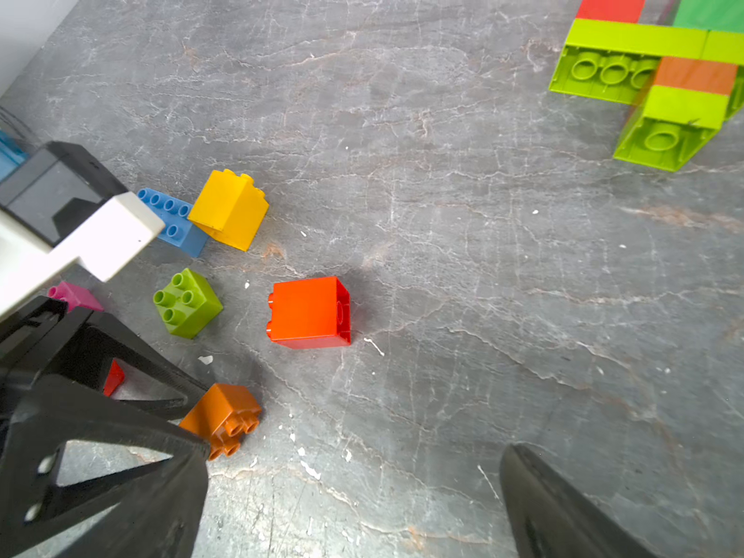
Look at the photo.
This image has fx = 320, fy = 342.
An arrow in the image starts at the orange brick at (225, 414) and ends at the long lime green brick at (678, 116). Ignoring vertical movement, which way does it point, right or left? Right
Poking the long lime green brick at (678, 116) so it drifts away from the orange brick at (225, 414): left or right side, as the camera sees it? Left
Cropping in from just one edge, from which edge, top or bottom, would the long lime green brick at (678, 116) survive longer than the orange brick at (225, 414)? Bottom
